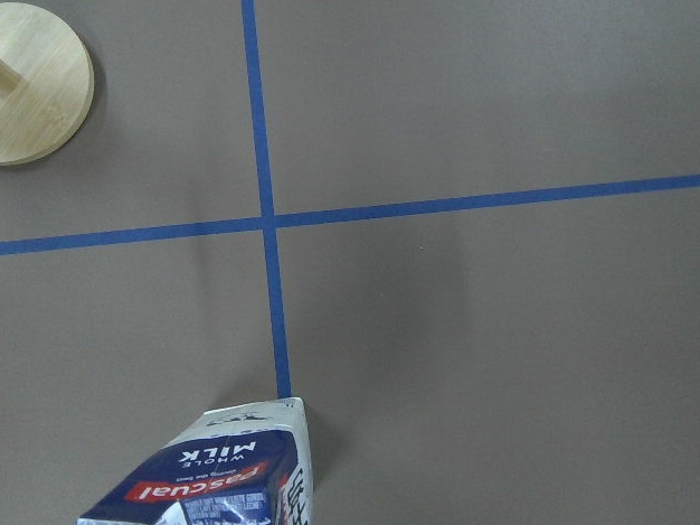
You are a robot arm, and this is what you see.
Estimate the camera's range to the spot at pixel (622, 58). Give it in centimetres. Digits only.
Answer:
43.4
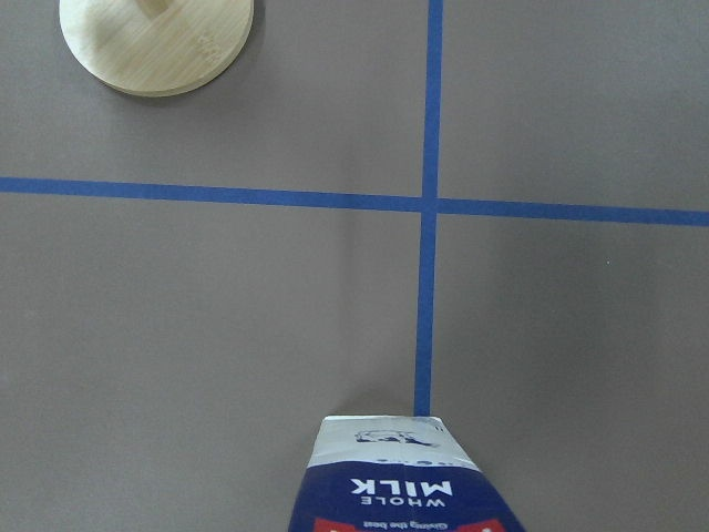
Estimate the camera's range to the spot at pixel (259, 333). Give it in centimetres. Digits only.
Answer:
32.8
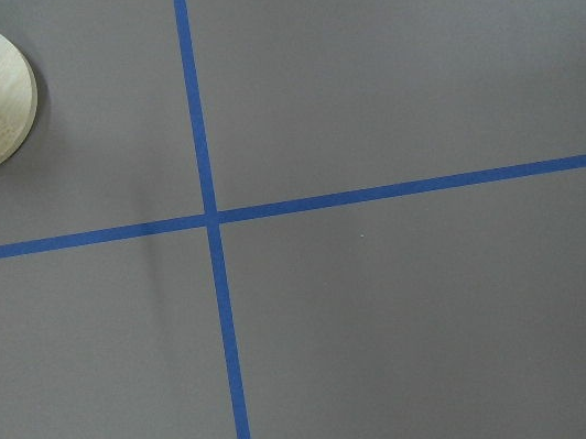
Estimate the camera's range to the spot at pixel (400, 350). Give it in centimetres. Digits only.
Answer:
40.1
